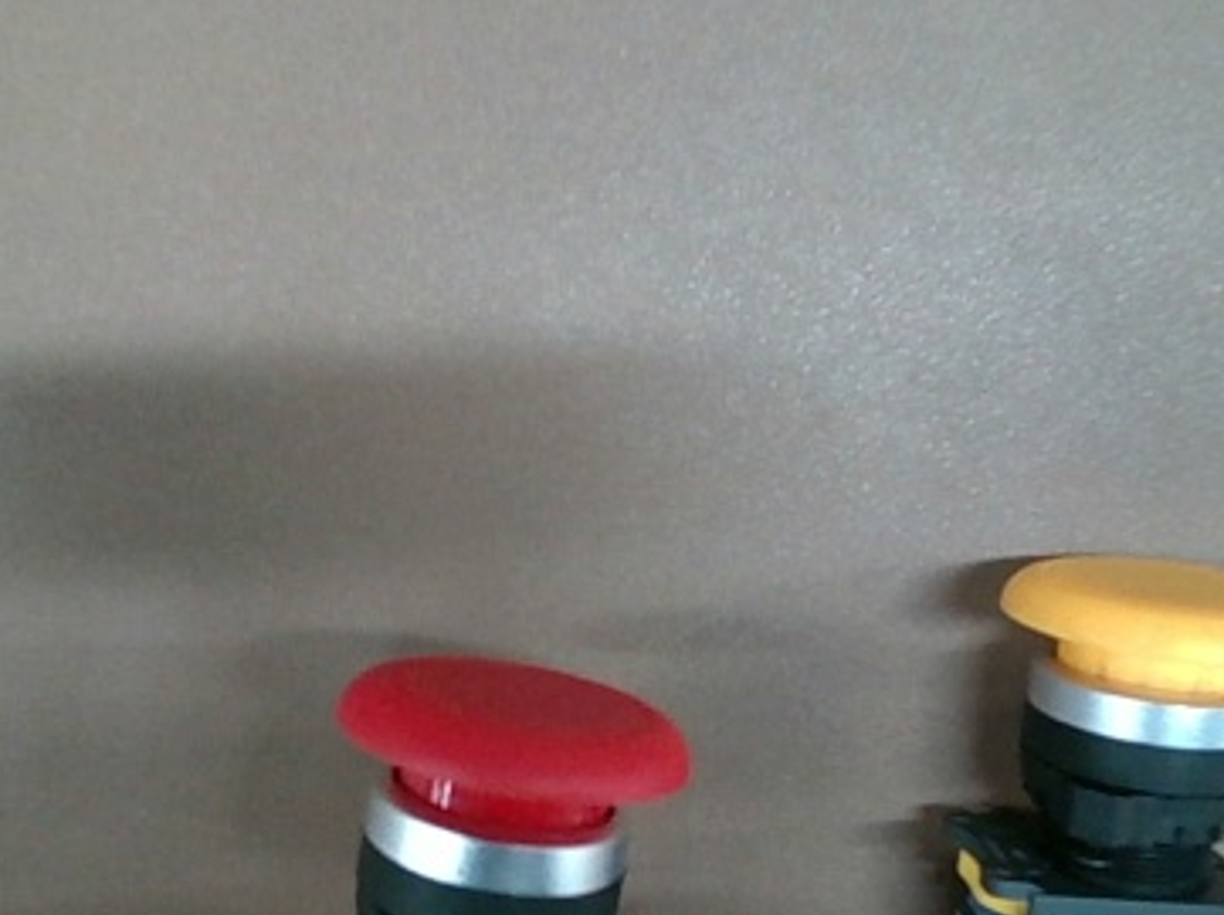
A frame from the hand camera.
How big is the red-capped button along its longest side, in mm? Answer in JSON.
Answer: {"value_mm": 38}
